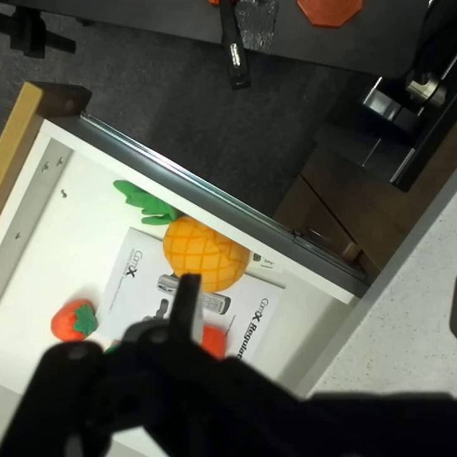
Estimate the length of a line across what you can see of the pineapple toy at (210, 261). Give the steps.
Actual span ≈ 9.6 cm
Edge pixels: (165, 235), (239, 278)
Span in the image = √((239 − 165)² + (278 − 235)²) = 86 px
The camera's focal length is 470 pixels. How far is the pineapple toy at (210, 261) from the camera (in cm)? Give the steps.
Depth = focal length × actual span ÷ span in the image = 470 × 9.6 ÷ 86 = 52.5 cm
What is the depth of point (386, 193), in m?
0.610
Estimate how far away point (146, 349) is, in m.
0.111
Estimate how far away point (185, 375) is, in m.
0.096
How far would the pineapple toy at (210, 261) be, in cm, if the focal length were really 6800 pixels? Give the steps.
Depth = focal length × actual span ÷ span in the image = 6800 × 9.6 ÷ 86 = 759.1 cm
